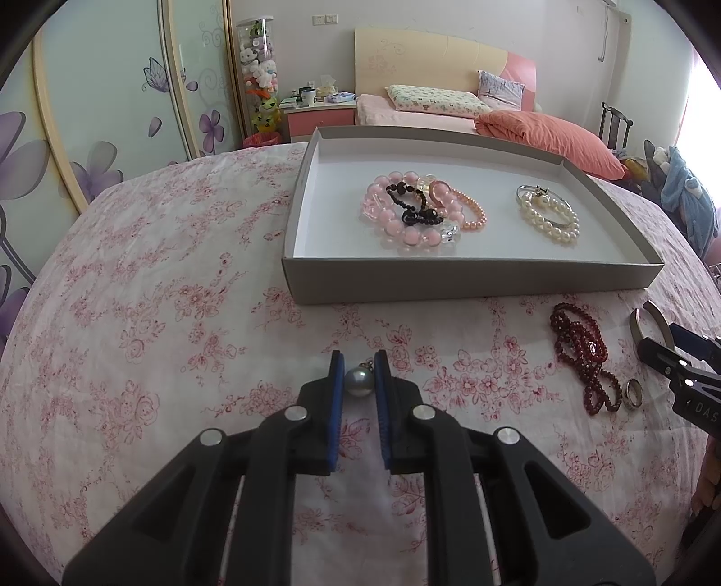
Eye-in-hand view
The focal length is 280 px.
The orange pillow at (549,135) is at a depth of eight hundred twenty-three millimetres.
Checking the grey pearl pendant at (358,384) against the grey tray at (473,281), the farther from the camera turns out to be the grey tray.
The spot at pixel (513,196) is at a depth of two hundred thirty-four millimetres.
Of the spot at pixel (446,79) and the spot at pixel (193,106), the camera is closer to the spot at pixel (193,106).
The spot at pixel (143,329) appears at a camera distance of one hundred thirty-eight millimetres.
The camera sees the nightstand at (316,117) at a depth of one thousand five hundred twenty-four millimetres.
